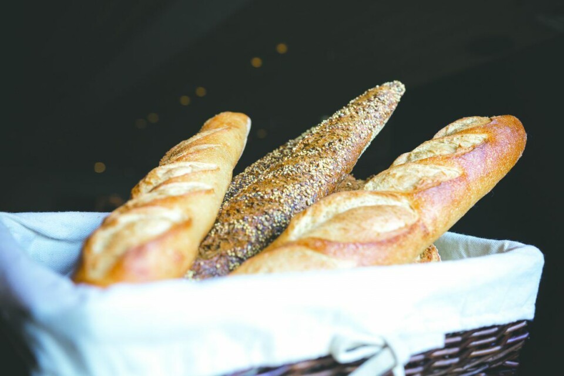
measured depth of the baguette located at (x=399, y=202) - 52.7 cm
pixel (x=436, y=204) distance from lens - 54.4 cm
pixel (x=443, y=302) distance from viewpoint - 43.9 cm
pixel (x=436, y=204) to the baguette located at (x=399, y=202) straight line - 3.9 cm
straight-line distance pixel (x=205, y=261) to pixel (x=466, y=311) - 20.7 cm
